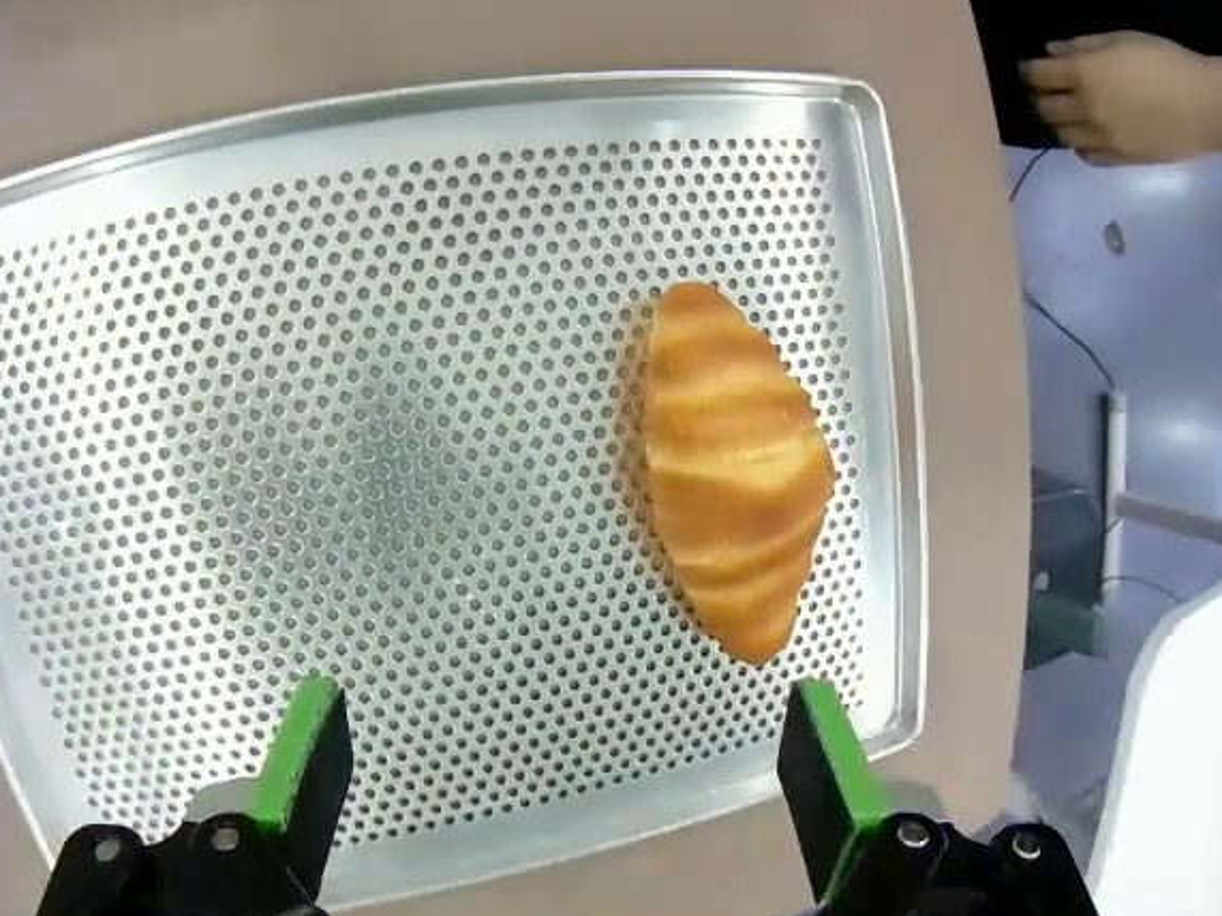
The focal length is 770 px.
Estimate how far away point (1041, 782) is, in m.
1.626
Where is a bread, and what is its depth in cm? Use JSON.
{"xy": [732, 465], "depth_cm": 24.9}
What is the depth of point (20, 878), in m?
0.259
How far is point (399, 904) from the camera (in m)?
0.301
